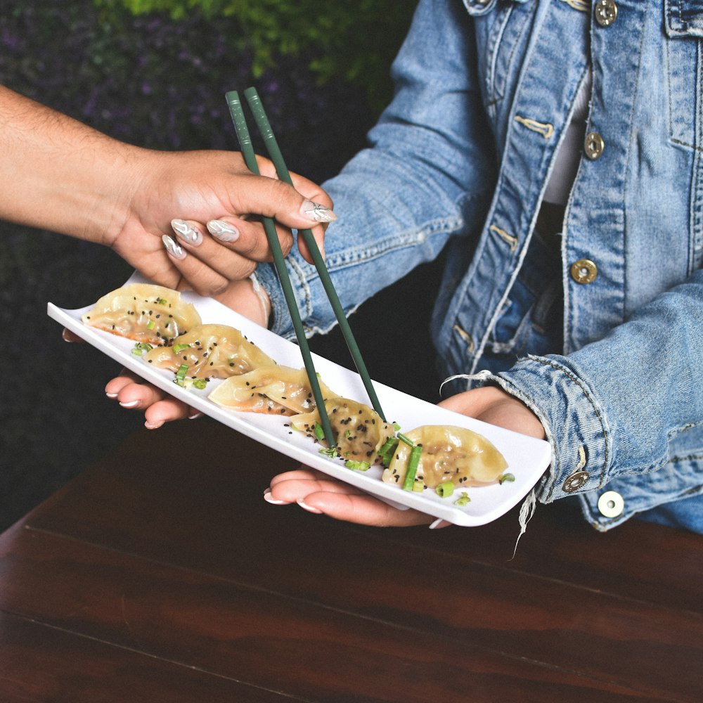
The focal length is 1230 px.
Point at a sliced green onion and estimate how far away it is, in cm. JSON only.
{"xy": [412, 468], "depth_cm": 69.4}
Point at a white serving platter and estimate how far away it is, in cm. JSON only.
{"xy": [349, 387], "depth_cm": 78.7}
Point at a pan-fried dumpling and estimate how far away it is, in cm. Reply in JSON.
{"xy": [210, 353], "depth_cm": 79.5}
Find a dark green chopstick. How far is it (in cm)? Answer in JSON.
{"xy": [281, 265], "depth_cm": 77.1}
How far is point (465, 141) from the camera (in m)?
0.93
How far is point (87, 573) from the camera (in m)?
0.74
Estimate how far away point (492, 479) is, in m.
0.70
